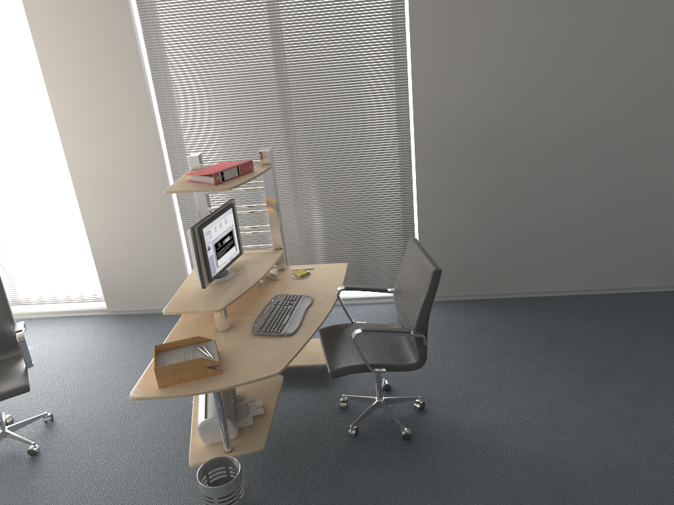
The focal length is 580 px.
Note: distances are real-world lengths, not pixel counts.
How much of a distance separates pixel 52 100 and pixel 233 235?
2101 millimetres

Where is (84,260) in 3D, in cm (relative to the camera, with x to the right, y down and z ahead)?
(-223, 7, 517)

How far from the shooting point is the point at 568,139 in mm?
4342

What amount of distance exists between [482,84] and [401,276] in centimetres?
170

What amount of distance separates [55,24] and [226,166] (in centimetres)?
199

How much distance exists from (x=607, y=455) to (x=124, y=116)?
4041 millimetres

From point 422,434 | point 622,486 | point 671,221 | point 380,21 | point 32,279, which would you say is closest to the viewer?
point 622,486

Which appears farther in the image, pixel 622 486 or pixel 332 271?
pixel 332 271

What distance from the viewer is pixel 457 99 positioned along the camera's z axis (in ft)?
14.1

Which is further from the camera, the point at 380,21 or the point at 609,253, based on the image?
the point at 609,253

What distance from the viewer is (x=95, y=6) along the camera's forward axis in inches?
167

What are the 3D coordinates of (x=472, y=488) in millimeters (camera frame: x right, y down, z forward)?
(702, 1222, 3015)

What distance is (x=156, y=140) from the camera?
15.1 feet

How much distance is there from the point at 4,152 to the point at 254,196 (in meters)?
2.18

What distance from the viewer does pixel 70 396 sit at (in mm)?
4123

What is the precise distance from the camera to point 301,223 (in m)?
4.85

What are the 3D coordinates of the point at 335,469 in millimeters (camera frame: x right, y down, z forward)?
(-9, 1202, 3235)

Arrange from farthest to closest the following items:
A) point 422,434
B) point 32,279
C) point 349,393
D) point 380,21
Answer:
point 32,279 > point 380,21 > point 349,393 > point 422,434

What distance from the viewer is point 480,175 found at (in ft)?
14.8

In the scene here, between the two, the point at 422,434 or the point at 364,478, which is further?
the point at 422,434

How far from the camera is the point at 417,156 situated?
4.48 meters

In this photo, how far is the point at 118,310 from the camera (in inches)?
207

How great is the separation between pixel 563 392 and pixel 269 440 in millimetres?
1852
